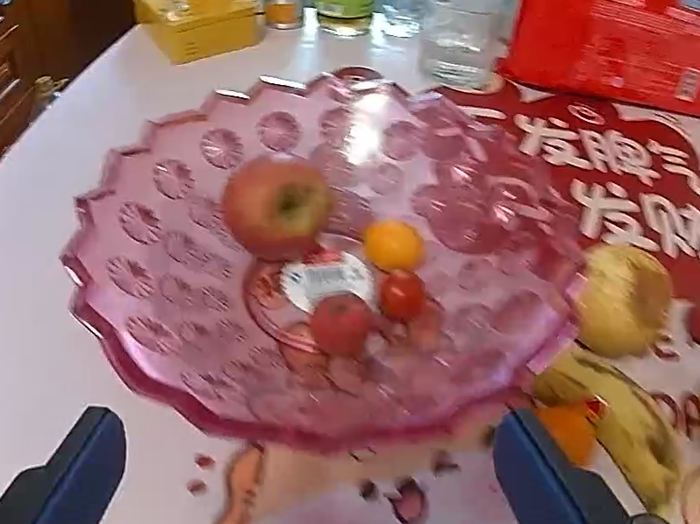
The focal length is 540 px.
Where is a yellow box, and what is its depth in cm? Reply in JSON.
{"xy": [195, 17], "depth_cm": 51.1}
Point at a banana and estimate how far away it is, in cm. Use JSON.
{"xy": [623, 425], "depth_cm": 23.0}
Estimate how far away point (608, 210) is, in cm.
37.8
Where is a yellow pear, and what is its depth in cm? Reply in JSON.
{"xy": [623, 300], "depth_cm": 25.4}
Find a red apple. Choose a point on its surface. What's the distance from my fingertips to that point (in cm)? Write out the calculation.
Where the fingertips would meet: at (302, 414), depth ~ 13.1 cm
Red apple: at (278, 208), depth ~ 30.3 cm
Ahead = object depth - fingertip depth = 30.3 - 13.1 = 17.2 cm
Right of the fingertips ~ -1.4 cm
Down from the fingertips ~ -7.2 cm
Distance = sqrt(ahead**2 + right**2 + down**2) = sqrt(17.2**2 + (-1.4)**2 + (-7.2)**2) = 18.7 cm
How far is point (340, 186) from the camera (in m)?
0.37
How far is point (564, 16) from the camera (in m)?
0.43
